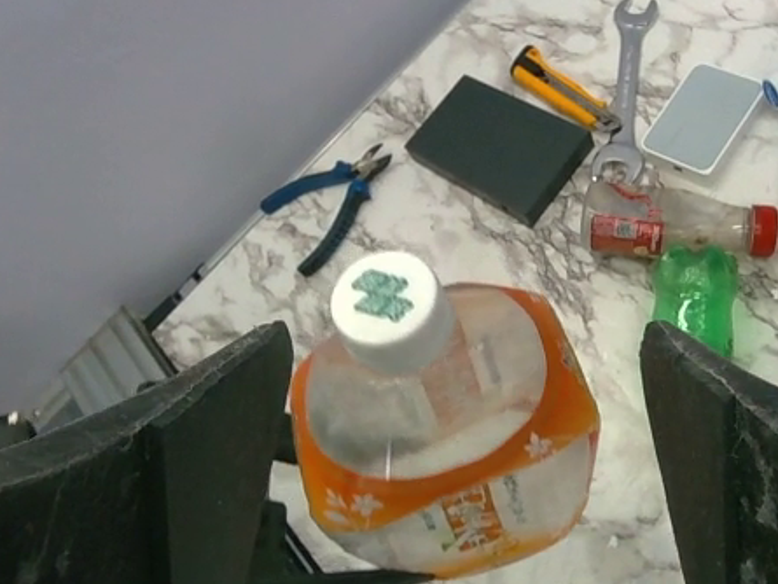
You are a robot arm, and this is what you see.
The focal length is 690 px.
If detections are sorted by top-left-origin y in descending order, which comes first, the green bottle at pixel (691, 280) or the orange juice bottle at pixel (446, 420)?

the orange juice bottle

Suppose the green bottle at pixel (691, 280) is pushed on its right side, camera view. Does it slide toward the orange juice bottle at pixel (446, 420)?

yes

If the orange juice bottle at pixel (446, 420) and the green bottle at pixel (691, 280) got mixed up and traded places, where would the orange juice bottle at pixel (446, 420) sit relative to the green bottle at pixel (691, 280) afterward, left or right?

right

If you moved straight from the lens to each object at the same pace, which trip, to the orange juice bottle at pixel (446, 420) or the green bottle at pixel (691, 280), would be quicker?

the orange juice bottle

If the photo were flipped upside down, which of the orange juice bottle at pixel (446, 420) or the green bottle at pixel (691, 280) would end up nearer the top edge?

the orange juice bottle

